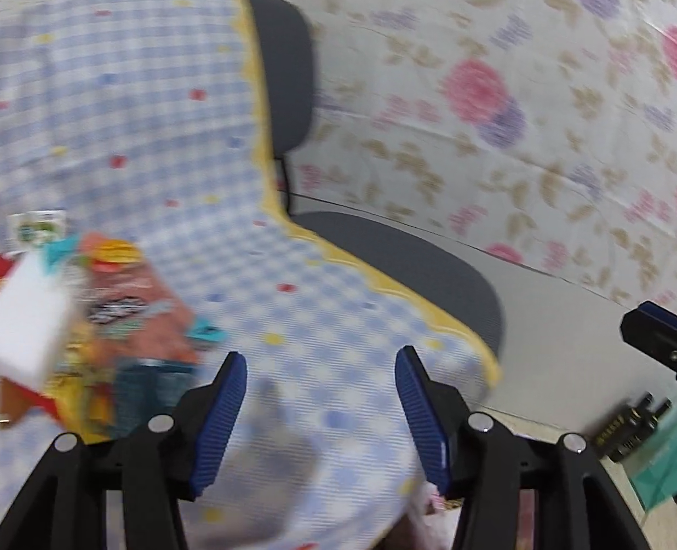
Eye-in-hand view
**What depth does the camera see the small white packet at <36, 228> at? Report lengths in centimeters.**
~21.5 centimeters

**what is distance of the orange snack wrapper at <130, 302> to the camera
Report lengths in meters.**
~0.204 meters

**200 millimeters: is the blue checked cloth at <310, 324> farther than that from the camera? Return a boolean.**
true

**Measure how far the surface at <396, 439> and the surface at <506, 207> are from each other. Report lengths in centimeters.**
~47.8 centimeters

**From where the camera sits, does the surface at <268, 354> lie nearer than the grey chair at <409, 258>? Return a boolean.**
true

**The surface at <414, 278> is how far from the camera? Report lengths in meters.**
~0.371 meters

